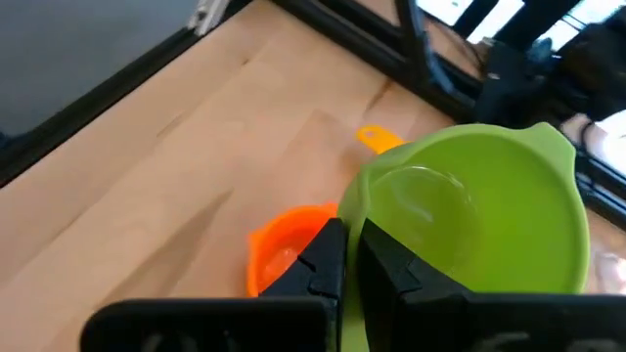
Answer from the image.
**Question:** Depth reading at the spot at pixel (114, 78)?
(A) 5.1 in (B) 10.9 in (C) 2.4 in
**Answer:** (B) 10.9 in

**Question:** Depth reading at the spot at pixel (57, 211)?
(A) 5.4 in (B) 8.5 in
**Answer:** (B) 8.5 in

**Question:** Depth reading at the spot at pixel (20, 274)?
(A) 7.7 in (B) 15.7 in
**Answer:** (A) 7.7 in

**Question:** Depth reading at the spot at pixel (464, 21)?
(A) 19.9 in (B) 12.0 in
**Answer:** (A) 19.9 in

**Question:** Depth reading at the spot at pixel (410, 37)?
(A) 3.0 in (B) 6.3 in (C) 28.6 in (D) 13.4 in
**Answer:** (D) 13.4 in

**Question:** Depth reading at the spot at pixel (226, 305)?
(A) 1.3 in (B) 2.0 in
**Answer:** (A) 1.3 in

